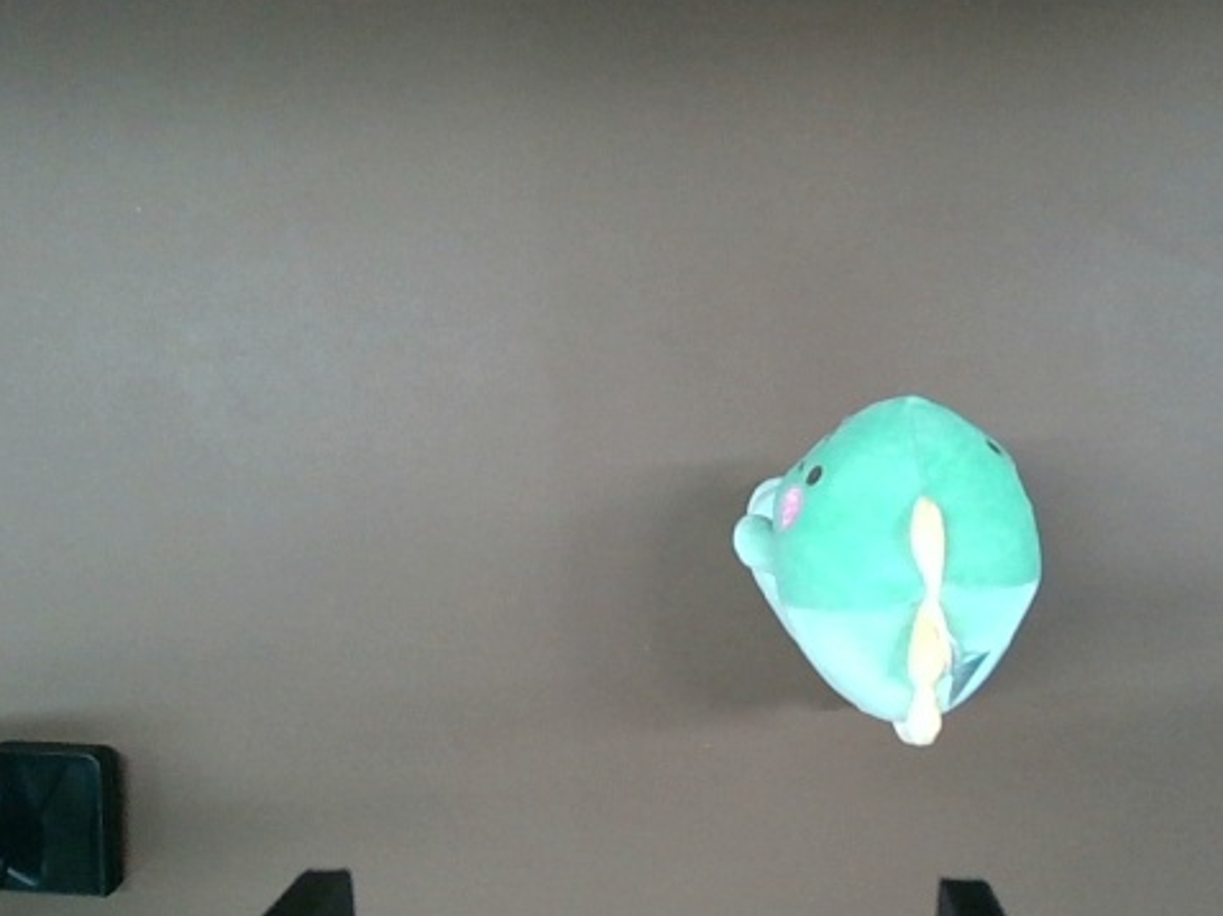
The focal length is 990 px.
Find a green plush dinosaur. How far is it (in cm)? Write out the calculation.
Position in the image: (894, 556)
Endpoints: (821, 442), (991, 666)
Size in the image = sqrt((991 - 821)^2 + (666 - 442)^2) = 281 px
Real size: about 10.7 cm
Depth = focal length * real size / size in the image = 990 * 10.7 / 281 = 37.7 cm
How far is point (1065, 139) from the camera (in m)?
0.51
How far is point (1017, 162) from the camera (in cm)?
51.2
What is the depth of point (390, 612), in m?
0.55
